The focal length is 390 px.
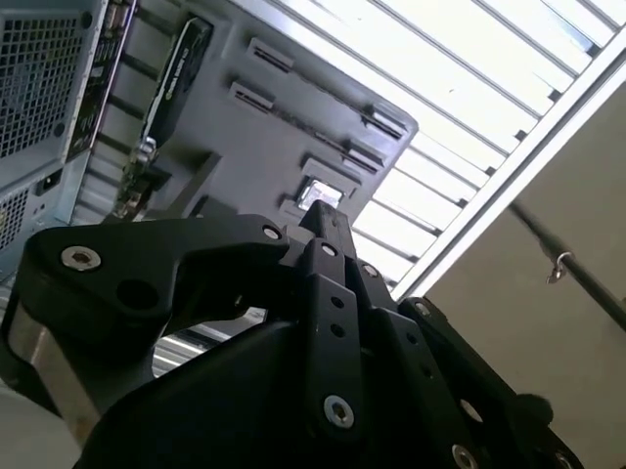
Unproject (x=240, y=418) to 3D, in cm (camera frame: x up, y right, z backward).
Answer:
(-3.0, -1.2, -6.2)

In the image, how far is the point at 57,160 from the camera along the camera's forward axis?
303 mm

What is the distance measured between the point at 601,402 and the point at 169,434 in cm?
233.0

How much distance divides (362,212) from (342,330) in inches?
12.48

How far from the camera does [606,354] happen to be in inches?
64.08

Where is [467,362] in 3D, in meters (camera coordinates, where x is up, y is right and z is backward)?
(-0.033, 0.039, -0.098)

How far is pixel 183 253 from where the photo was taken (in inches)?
3.35

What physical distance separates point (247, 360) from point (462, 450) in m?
0.041

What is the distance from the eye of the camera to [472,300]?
1.486m

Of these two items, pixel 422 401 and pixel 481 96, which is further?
pixel 481 96

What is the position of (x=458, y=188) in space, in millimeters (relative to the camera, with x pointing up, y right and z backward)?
(45, 143, -379)

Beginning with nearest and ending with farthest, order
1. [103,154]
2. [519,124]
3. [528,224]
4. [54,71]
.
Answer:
[54,71], [519,124], [103,154], [528,224]

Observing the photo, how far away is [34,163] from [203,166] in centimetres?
12.0

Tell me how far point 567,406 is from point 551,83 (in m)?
2.032

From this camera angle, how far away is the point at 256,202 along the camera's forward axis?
1.254ft

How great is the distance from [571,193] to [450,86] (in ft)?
2.847

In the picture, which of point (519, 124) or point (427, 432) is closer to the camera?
point (427, 432)

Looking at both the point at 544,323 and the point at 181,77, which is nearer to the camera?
the point at 181,77

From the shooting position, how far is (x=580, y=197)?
3.292 feet

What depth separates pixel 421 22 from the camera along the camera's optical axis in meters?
0.305

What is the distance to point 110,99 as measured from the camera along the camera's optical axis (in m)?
0.342

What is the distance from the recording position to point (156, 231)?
0.088m

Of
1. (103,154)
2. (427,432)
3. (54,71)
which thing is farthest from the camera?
(103,154)
